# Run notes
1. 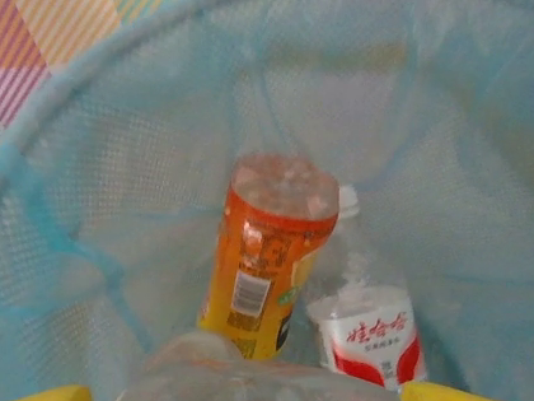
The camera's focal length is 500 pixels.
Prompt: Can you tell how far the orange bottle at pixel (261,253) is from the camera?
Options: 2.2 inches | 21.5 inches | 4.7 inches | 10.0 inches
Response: 10.0 inches

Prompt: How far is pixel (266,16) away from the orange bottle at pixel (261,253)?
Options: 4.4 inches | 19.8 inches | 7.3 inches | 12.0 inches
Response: 4.4 inches

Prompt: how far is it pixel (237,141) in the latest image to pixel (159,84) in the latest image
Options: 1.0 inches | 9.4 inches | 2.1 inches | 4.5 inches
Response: 2.1 inches

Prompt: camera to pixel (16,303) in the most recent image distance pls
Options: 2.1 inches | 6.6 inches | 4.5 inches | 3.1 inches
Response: 6.6 inches

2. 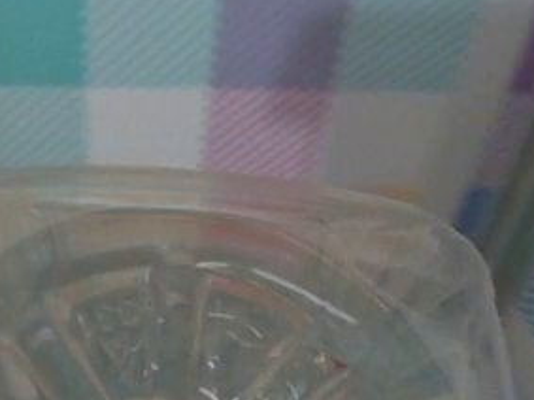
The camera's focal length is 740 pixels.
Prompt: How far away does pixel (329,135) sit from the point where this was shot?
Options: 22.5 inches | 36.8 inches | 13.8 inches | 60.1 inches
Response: 22.5 inches

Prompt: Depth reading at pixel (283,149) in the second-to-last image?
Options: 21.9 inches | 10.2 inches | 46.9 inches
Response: 10.2 inches

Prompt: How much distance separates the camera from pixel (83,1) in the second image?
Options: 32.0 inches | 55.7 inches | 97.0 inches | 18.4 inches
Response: 18.4 inches

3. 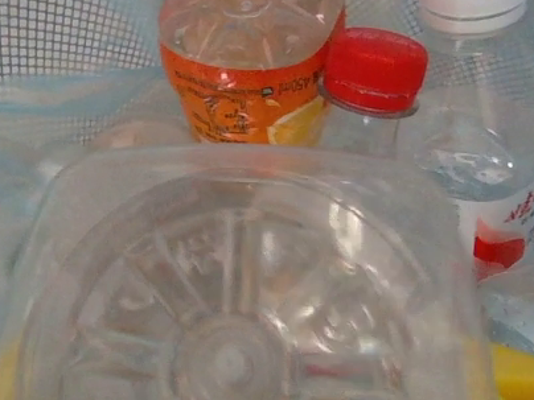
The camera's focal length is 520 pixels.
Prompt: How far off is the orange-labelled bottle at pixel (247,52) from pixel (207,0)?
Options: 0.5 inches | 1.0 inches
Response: 1.0 inches

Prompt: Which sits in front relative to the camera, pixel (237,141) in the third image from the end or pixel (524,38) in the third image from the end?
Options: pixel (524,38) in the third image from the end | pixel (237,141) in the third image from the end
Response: pixel (524,38) in the third image from the end

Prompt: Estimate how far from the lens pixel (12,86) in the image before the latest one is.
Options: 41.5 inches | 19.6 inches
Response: 19.6 inches

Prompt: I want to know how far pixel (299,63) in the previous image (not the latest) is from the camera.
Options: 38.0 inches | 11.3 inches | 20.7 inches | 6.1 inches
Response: 20.7 inches

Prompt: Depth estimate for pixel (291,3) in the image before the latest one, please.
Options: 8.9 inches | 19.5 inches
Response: 19.5 inches

